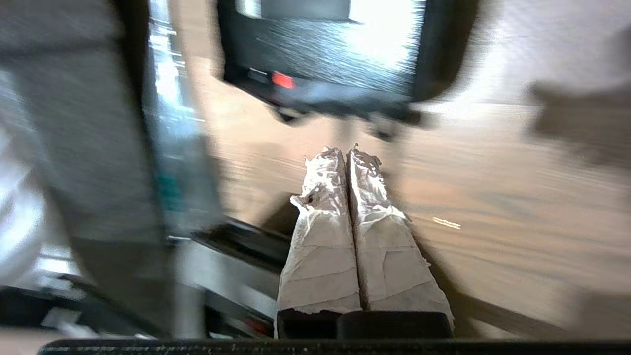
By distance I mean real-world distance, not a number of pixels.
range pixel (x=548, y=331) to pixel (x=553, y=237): 0.17 m
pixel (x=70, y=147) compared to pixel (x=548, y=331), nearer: pixel (x=548, y=331)
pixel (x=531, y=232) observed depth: 0.47 m
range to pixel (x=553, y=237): 0.46 m
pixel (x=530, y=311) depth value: 0.51 m
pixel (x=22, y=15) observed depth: 0.52 m
